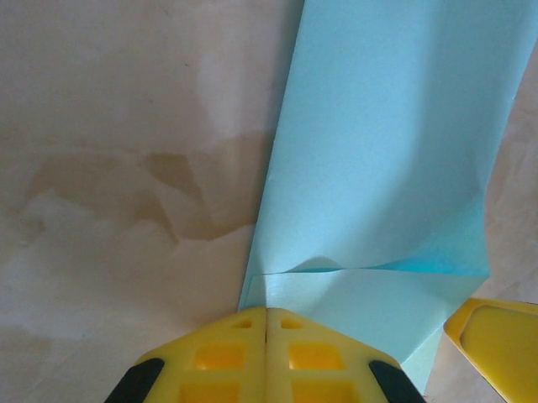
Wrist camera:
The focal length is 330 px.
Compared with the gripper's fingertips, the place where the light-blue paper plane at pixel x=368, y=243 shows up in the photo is higher.
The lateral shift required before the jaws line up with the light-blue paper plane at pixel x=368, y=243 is 3 cm right.
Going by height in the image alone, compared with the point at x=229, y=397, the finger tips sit higher.
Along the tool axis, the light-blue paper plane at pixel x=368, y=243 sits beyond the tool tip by 2 cm.
